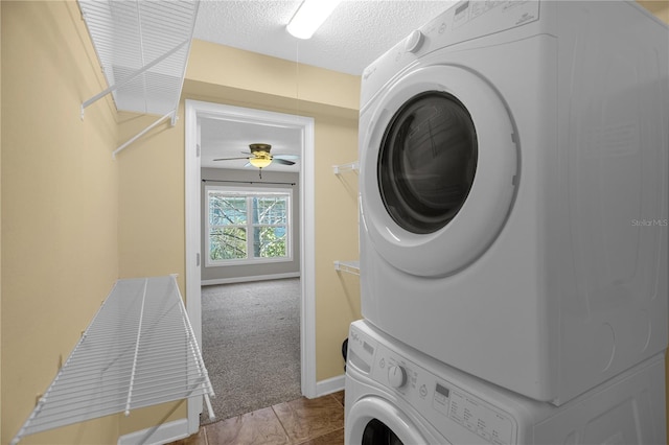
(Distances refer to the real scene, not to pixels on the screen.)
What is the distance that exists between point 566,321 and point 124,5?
1.47 m

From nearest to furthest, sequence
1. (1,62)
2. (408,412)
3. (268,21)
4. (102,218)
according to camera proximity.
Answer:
(1,62)
(408,412)
(102,218)
(268,21)

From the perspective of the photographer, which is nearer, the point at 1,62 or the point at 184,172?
the point at 1,62

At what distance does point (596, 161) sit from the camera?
0.72 metres

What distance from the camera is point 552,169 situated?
0.64m

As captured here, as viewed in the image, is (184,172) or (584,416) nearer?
(584,416)

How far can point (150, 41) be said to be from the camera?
1.23 m

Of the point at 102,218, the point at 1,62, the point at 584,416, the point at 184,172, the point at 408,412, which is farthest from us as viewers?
the point at 184,172

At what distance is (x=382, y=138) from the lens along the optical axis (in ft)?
3.37

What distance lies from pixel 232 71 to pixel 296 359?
2.43 m

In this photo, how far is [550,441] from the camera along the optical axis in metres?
0.65

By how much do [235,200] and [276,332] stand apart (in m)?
3.76

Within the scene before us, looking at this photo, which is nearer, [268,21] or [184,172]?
[268,21]

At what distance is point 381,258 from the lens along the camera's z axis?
3.32 feet

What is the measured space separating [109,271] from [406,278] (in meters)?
1.45

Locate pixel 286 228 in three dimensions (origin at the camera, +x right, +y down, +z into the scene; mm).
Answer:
(-1065, 129, 7051)

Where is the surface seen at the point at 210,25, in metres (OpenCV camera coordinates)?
(-0.68, -1.07, 1.72)

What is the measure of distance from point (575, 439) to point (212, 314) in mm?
4305

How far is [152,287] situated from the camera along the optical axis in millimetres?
1711

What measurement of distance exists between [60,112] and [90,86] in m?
0.36

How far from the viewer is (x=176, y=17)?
1.07 meters

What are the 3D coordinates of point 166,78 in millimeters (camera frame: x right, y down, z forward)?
(-763, -654, 1432)

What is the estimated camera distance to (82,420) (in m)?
0.52
